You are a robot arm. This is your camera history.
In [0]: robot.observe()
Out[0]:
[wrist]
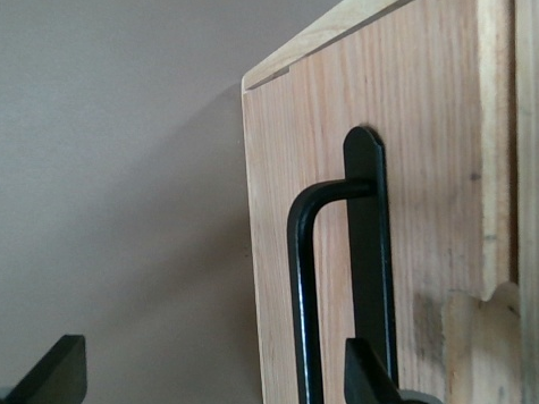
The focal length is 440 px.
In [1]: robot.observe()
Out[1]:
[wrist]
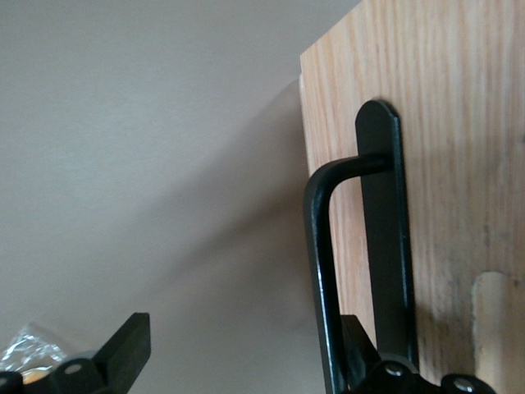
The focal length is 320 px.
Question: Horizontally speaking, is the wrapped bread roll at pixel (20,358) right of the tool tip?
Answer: no

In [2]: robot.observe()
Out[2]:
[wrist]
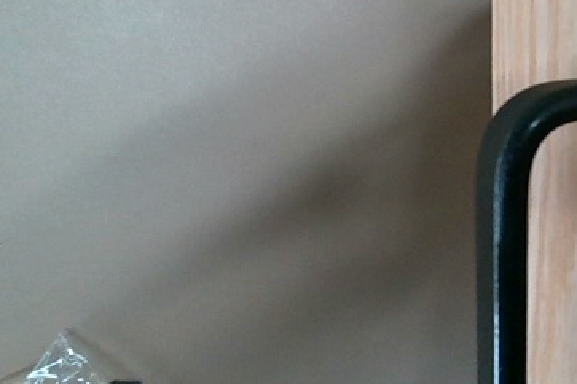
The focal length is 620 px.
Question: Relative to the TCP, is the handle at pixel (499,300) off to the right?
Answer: yes

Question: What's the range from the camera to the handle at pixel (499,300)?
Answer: That's 0.119 meters.

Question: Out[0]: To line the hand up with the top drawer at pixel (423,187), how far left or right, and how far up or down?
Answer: It needs 0.068 meters right and 0.054 meters up.

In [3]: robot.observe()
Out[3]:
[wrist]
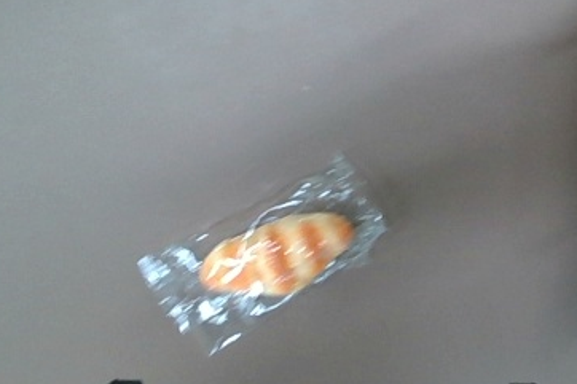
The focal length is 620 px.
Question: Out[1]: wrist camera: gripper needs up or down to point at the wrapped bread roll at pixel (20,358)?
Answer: Camera frame says down.

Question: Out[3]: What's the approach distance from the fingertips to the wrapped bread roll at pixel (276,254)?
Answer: It's 0.333 meters.

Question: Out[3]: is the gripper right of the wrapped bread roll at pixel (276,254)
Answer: yes

